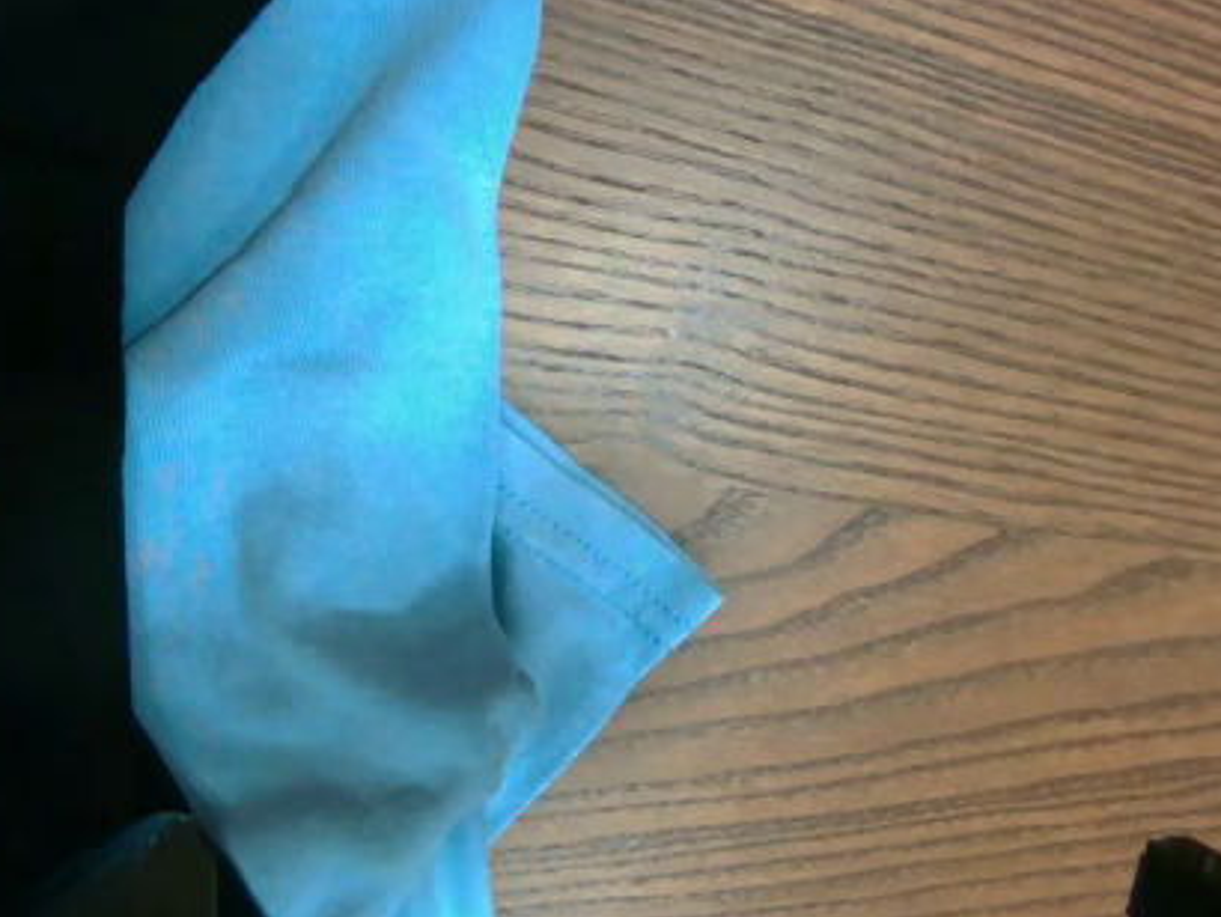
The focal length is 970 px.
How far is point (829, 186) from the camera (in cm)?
18.7
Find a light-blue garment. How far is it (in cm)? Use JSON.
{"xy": [412, 602], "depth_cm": 16.5}
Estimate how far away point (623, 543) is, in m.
0.18
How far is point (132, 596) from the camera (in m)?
0.16
